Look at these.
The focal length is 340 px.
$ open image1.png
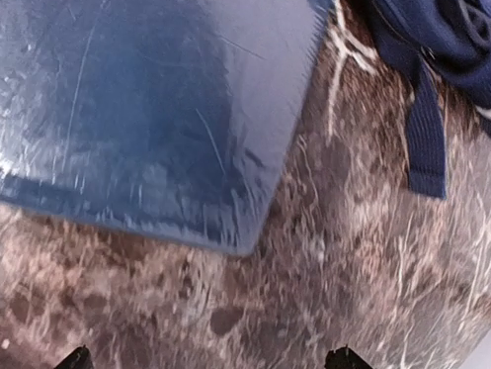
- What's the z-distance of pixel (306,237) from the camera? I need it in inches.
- Around 6.1 in.
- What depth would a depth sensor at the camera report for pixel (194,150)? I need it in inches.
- I'd say 3.9 in.
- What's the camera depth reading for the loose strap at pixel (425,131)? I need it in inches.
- Close to 6.3 in.
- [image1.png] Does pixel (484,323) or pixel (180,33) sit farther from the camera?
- Pixel (484,323) is further.
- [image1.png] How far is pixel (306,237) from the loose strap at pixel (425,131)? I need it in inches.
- Straight line: 3.4 in.
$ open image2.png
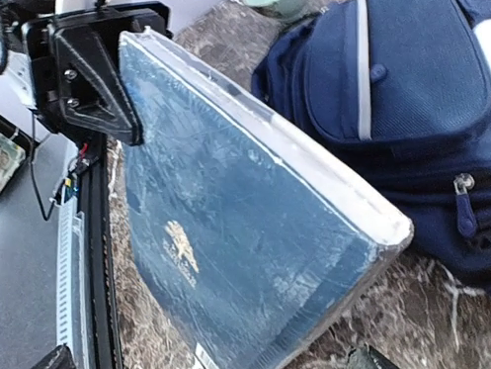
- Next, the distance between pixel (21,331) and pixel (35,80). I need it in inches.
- Around 18.6 in.
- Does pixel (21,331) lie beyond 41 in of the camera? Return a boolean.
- false
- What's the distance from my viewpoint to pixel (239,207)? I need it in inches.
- It's roughly 4.8 in from the lens.
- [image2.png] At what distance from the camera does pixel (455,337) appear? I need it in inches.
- Depth: 7.9 in.
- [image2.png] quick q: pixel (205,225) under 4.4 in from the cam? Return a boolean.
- false
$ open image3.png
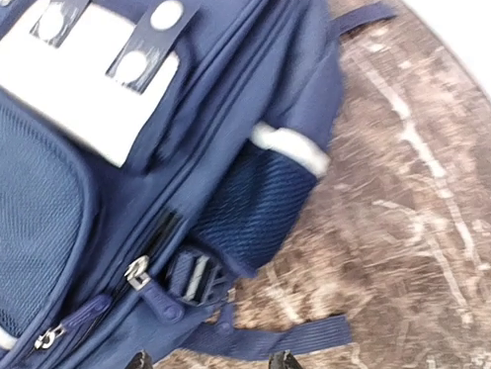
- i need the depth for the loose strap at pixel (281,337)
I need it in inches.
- Close to 9.3 in.
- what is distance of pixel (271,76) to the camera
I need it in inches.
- Pixel (271,76) sits about 7.3 in away.
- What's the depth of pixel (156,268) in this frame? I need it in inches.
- Roughly 6.8 in from the viewpoint.
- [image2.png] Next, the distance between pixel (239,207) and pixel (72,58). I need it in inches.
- About 4.9 in.
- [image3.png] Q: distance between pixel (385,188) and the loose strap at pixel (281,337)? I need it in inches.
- Around 6.0 in, point to point.
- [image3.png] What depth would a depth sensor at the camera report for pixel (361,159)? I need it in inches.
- Approximately 11.1 in.
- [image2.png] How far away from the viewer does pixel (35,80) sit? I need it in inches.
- 6.9 in or so.
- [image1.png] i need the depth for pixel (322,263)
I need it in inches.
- About 6.4 in.
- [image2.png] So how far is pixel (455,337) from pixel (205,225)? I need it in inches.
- I'd say 8.1 in.
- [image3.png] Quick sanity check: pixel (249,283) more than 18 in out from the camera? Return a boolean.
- false
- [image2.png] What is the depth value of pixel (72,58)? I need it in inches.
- Somewhere near 6.3 in.
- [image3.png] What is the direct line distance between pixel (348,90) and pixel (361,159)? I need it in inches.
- ~2.6 in
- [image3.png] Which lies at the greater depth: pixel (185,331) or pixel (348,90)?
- Pixel (348,90), by depth.
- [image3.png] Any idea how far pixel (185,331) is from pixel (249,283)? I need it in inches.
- approx 2.8 in
